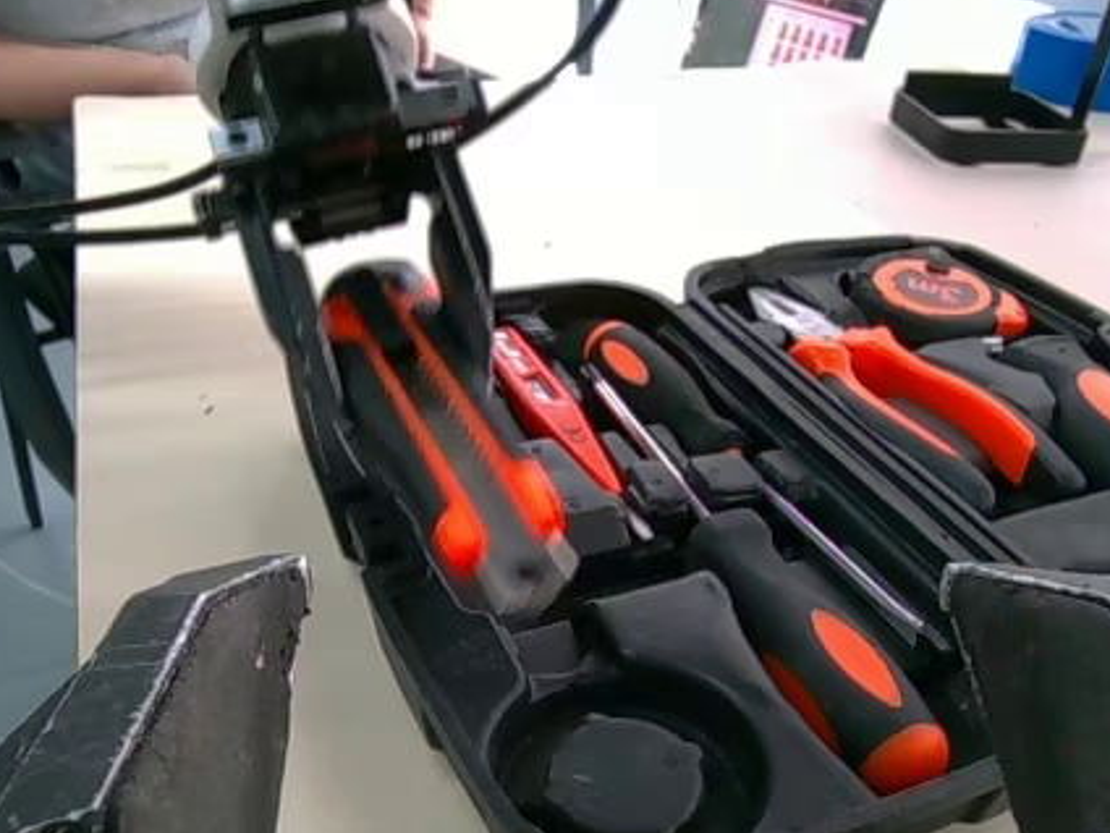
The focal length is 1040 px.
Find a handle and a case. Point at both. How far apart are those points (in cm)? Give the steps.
Handle: at (831, 671), depth ≈ 23.3 cm
Case: at (616, 734), depth ≈ 22.8 cm
Gap in the image plane ≈ 5.1 cm
Depth gap = 23.3 − 22.8 = 0.5 cm
Total distance = √(gap in the image plane² + depth gap²) = √(5.1² + 0.5²) = 5.1 cm
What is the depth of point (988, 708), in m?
0.096
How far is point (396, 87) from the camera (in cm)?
25.9
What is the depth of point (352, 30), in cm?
25.2
